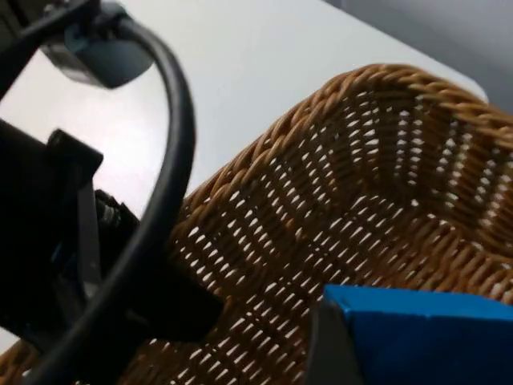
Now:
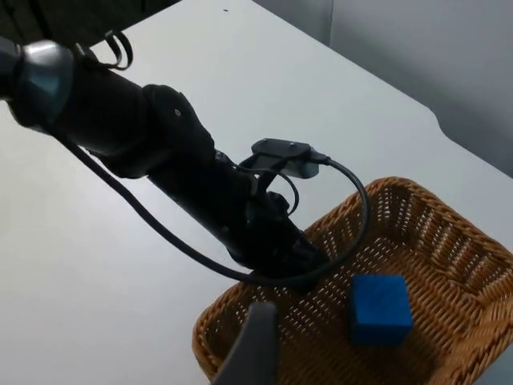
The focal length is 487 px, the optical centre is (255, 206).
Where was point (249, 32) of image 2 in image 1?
out of view
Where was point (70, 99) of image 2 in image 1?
moved
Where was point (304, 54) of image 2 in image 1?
[311, 19]
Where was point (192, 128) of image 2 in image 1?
moved
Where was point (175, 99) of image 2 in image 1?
moved
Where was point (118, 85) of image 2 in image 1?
moved
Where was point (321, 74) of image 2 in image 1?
[332, 42]
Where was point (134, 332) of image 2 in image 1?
out of view
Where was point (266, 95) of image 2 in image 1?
[265, 72]
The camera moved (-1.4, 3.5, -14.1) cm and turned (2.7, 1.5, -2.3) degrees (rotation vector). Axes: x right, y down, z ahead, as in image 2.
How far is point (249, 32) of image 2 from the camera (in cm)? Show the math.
In image 1: out of view, so can't triangulate
Depth ≈ 82.8 cm
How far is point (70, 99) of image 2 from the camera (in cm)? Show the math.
In image 1: it moved, so can't triangulate
Depth ≈ 28.6 cm
